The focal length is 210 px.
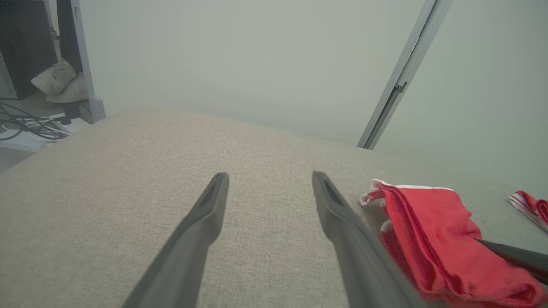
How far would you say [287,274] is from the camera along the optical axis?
0.624 feet

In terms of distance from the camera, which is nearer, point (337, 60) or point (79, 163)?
point (79, 163)

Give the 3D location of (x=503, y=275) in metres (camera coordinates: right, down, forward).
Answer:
(0.211, 0.102, 0.178)

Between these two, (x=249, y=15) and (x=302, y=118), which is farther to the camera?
(x=302, y=118)

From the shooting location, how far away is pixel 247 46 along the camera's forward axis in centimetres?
63.0

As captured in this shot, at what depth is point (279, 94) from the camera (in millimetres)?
706

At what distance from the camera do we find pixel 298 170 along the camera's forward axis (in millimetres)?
329

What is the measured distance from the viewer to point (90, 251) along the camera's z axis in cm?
17.6

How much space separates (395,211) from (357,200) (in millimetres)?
71

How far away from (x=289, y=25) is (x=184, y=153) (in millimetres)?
511

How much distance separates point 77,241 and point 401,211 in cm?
31.1

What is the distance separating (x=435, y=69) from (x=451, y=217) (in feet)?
2.128

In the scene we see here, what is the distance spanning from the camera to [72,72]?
1.128 metres

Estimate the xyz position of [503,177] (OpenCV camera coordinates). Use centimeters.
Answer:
(96.5, 5.8, 83.3)

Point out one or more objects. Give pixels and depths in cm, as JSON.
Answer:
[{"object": "garment", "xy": [428, 231], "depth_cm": 19.0}]

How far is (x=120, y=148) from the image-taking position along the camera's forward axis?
0.986 feet

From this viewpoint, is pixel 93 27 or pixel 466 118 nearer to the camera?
pixel 93 27

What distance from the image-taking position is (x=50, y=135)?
86.7 cm
